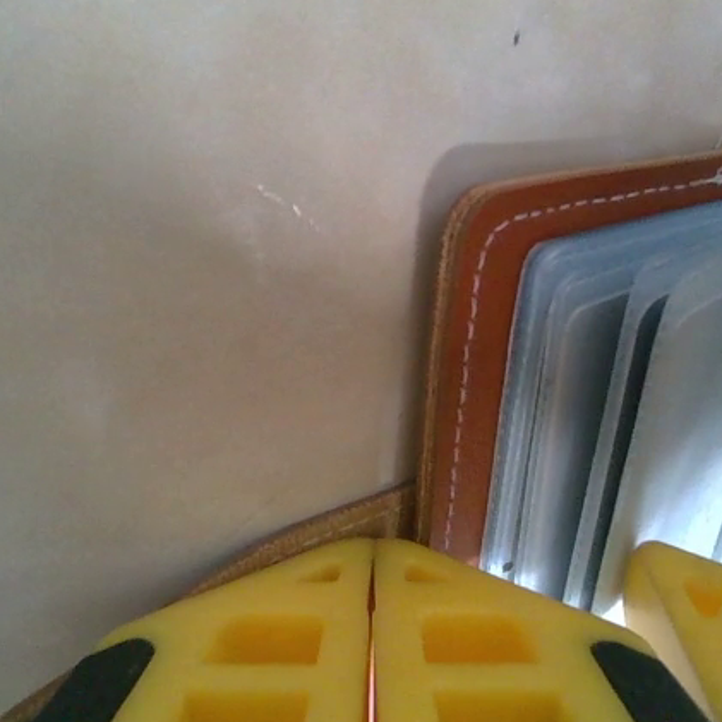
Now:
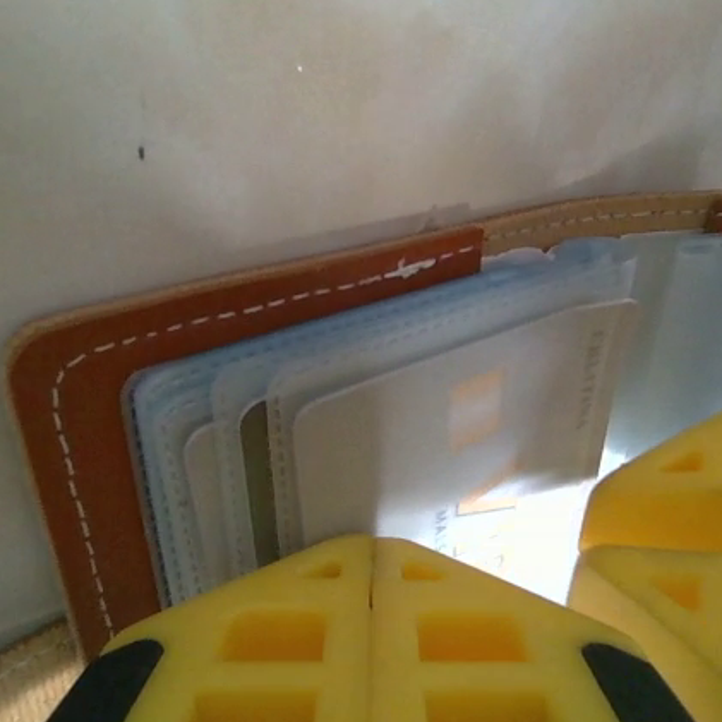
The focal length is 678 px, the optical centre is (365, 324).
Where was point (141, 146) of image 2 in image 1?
[516, 33]
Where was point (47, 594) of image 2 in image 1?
[354, 473]
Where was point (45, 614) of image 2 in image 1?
[348, 494]
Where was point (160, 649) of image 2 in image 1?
on the gripper
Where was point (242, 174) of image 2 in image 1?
[578, 68]
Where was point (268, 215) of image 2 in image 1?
[588, 112]
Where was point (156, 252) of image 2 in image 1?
[505, 137]
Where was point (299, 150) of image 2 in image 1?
[621, 51]
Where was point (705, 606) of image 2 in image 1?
moved
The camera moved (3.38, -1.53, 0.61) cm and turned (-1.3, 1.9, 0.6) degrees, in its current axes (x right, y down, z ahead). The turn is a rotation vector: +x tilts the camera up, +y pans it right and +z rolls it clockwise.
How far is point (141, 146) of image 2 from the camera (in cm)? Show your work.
Same point in image 1: (516, 33)
Lens distortion: small
With the camera's turn undone = (516, 33) rotated by (1.3, -1.9, -0.6) degrees = (491, 15)
Disparity in x = 491 − 141 = 350 px
Pixels from centre = 491 − 365 = 126 px
Depth = (focal length × move right − pixels from centre × move ahead) / disparity = (678 × 3.38 − 126 × 0.61) / 350 = (2291.64 − 76.86) / 350 = 2214.78 / 350 = 6.3 cm
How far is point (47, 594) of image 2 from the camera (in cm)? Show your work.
Same point in image 1: (354, 473)
Lens distortion: small
With the camera's turn undone = (354, 473) rotated by (1.3, -1.9, -0.6) degrees = (333, 457)
Disparity in x = 333 − 47 = 286 px
Pixels from centre = 333 − 365 = -32 px
Depth = (focal length × move right − pixels from centre × move ahead) / disparity = (678 × 3.38 − (-32) × 0.61) / 286 = (2291.64 − (-19.52)) / 286 = 2311.16 / 286 = 8.1 cm
